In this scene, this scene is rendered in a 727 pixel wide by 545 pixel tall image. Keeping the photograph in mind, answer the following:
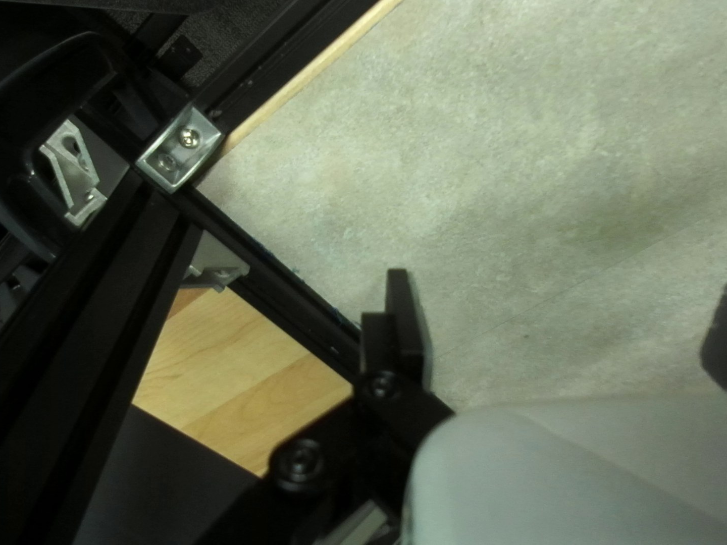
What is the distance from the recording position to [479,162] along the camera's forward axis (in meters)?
0.243

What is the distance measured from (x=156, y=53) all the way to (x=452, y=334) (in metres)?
1.009

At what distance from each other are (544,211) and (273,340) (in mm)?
163

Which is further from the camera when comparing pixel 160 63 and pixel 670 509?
pixel 160 63

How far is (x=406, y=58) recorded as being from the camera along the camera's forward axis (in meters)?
0.214

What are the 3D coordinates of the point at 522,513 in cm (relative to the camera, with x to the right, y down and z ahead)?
(2.0, 3.0, 6.8)

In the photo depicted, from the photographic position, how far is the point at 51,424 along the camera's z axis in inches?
5.46

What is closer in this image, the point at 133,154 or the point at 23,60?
the point at 133,154

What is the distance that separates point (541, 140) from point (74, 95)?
0.240m

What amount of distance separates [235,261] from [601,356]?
0.724ft

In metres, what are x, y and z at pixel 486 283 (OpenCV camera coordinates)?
(0.064, 0.006, 0.287)

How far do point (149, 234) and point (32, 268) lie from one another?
0.334 ft

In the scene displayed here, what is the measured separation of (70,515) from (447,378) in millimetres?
238

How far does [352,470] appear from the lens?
0.324 ft

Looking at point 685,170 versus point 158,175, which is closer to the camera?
point 158,175

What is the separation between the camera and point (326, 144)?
9.26 inches

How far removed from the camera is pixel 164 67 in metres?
1.079

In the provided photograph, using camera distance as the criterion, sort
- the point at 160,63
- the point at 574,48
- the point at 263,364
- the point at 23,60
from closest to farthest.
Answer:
1. the point at 574,48
2. the point at 263,364
3. the point at 23,60
4. the point at 160,63

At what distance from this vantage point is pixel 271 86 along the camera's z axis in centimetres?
22.2

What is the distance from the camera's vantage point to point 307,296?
27.9 cm

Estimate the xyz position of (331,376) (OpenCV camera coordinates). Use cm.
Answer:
(-2.0, 6.4, 33.3)

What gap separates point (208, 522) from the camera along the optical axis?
1.876 feet

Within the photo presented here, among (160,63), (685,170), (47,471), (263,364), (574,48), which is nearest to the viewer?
(47,471)
